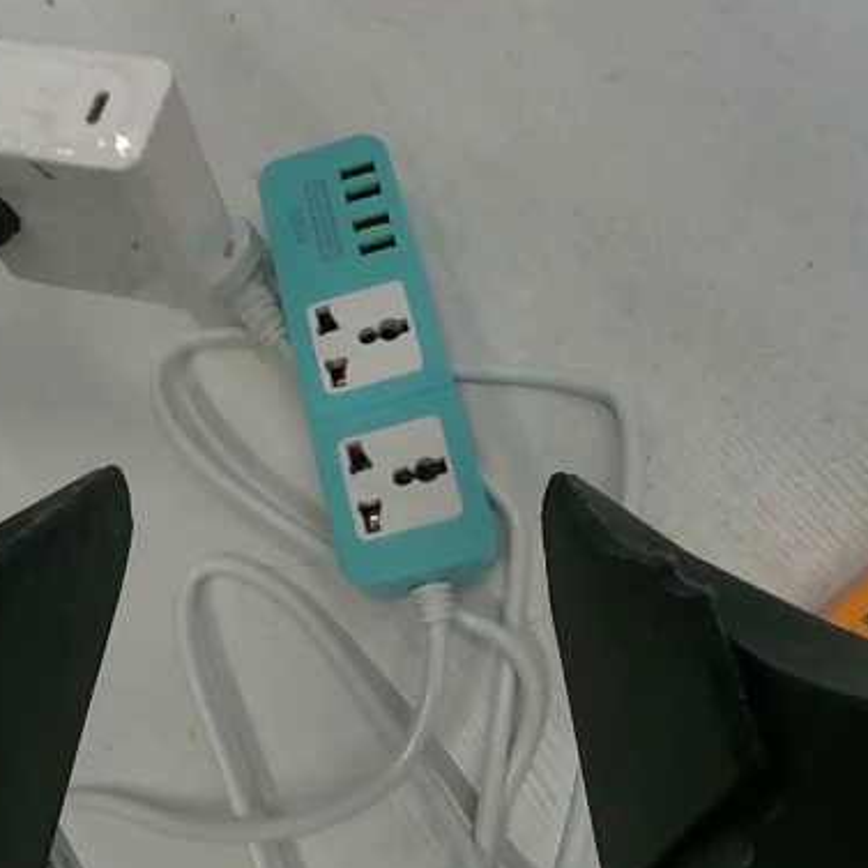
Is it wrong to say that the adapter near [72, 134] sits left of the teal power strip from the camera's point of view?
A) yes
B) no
B
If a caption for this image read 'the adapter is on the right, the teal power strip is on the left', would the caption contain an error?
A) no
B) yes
B
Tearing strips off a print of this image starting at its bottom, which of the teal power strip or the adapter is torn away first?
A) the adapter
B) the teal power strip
B
